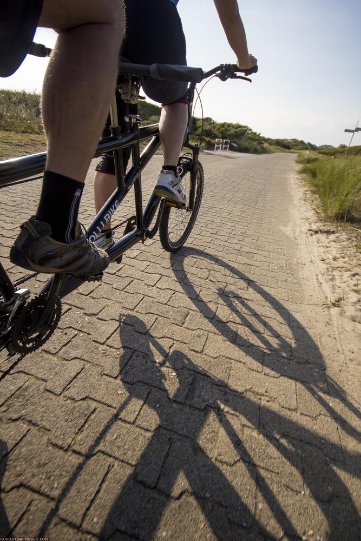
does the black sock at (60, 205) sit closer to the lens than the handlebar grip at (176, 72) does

yes

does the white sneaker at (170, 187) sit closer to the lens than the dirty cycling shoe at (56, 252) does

no

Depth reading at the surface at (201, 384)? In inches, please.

46.3

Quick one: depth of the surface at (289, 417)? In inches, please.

43.7

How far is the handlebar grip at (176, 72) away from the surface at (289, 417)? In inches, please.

42.9

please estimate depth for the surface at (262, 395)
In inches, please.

46.3

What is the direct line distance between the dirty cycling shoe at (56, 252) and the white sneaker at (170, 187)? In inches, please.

28.6

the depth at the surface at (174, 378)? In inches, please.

46.4

